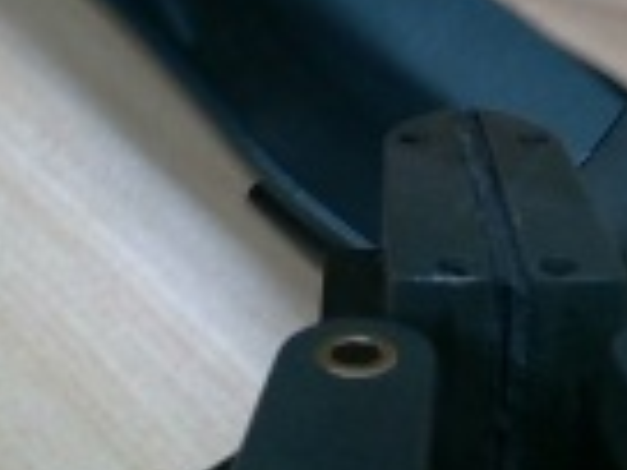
What distance is there between the surface at (228, 34) and the surface at (6, 421), in centimeters? A rough figure will do. Just the number.
7
depth from camera for the surface at (6, 421)
Give it in centimeters. A rough figure will do. Just the number.
16
Depth of the surface at (149, 200) from the viewer, in centimeters? A rough figure will do. Just the number.
17
What's the distance to the surface at (16, 380) from the camera position, in centimeters? A rough figure will do. Just the number.
16
How far is it from the surface at (39, 435) over to the surface at (149, 200), in centimeters? A rough figure will do. Just the number.
4
How far is the surface at (624, 6) from where the picture was taken, in centimeters? A rough figure will do. Just the number.
17
Guess how far the surface at (366, 158) is from the lens. Give it in centimeters. A rough figure will do. Just the number.
15
